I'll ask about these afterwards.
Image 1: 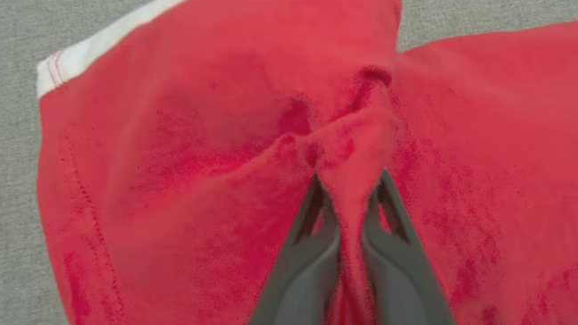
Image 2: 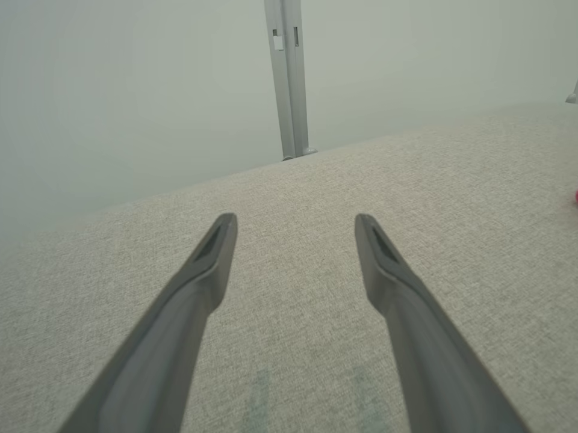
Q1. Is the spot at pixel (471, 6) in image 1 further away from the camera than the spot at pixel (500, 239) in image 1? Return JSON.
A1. {"value": true}

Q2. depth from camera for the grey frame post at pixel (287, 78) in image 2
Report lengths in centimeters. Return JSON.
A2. {"value_cm": 59.1}

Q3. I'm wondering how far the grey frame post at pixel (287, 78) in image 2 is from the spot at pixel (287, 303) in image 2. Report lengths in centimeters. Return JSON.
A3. {"value_cm": 53.3}

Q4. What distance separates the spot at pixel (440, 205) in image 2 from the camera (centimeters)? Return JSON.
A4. {"value_cm": 24.0}

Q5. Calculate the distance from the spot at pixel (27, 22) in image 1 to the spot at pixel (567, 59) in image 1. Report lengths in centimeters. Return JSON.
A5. {"value_cm": 28.2}

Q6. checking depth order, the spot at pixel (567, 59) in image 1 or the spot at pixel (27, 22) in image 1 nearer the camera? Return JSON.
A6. {"value": "spot at pixel (567, 59) in image 1"}

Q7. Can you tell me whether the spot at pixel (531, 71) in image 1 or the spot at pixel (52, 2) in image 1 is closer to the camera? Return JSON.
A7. {"value": "spot at pixel (531, 71) in image 1"}

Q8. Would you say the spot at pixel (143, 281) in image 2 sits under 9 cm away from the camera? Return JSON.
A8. {"value": false}

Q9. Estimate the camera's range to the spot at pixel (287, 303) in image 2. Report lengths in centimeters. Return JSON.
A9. {"value_cm": 17.4}

